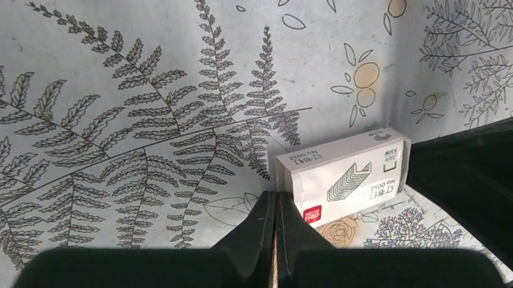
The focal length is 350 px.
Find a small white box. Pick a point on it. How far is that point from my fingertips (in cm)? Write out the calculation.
Where the fingertips would meet: at (276, 194), depth ≈ 14.9 cm
Small white box: at (344, 175), depth ≈ 14.0 cm
Forward = object depth - fingertip depth = 14.0 - 14.9 = -0.9 cm
Right of the fingertips ≈ 2.7 cm
Down from the fingertips ≈ -0.9 cm
Total distance = √(forward² + right² + down²) = √((-0.9)² + 2.7² + (-0.9)²) = 3.0 cm
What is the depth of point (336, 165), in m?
0.137
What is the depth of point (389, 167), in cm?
15.0
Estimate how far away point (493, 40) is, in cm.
17.0
